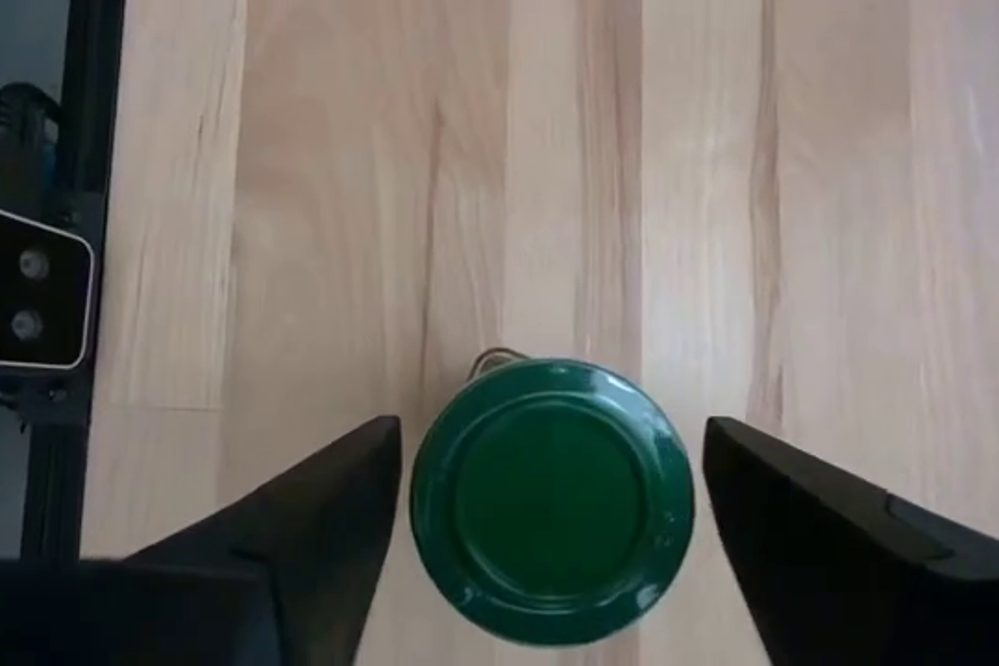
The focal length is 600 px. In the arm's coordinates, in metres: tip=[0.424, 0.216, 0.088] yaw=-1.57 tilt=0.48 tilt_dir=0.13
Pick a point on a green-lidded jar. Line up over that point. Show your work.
Green-lidded jar: at (554, 500)
Going straight down, the gripper lands at: (556, 435)
Offset right in the image ~ -0.001 m
Offset up in the image ~ -0.009 m
Image right, in the arm's axes = (cos(yaw), sin(yaw)) = (cos(-1.57), sin(-1.57)) = (0.001, -1.000)
Image up, in the arm's axes = (-sin(yaw), cos(yaw)) = (1.000, 0.001)
Move = offset right * image right + offset up * image up = -0.001 * (0.001, -1.000) + (-0.009) * (1.000, 0.001) = (-0.009, 0.001) m
Target = tip + move = (0.424, 0.216) + (-0.009, 0.001) = (0.415, 0.217) m
Length of the move = sqrt((-0.009)**2 + 0.001**2) = 0.009 m
Lined up already (within 0.02 m)? 0.009 < 0.02, so yes
